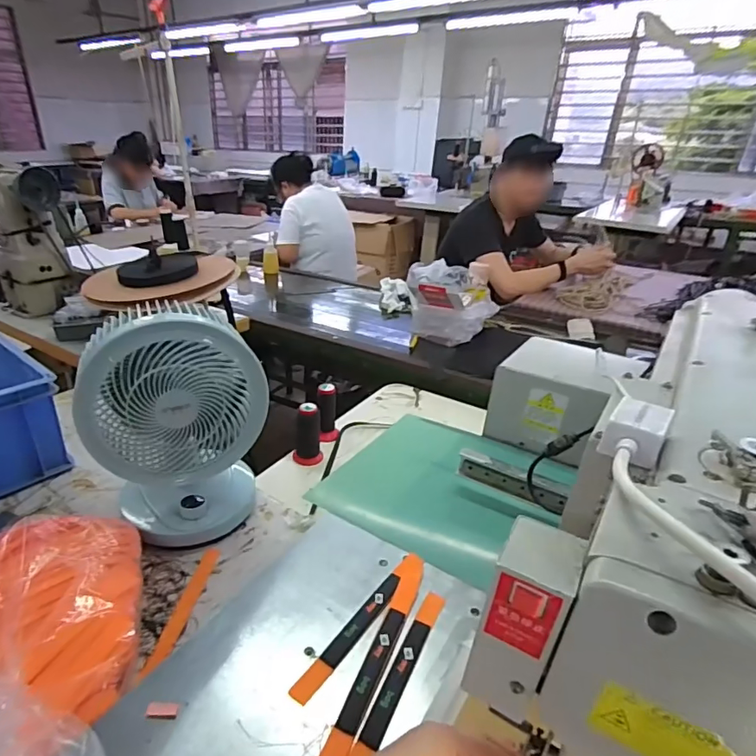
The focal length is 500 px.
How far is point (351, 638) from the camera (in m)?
0.534
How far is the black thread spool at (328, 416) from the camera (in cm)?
104.0
